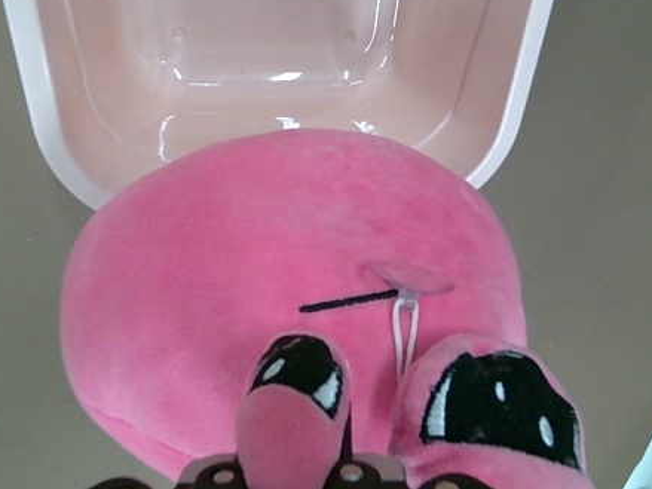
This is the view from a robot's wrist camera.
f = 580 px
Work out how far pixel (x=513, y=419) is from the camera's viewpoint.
Its depth is about 15.5 cm.
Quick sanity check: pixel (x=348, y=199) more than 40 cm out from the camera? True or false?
false
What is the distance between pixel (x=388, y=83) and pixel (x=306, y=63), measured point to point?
Looks like 5.9 cm.
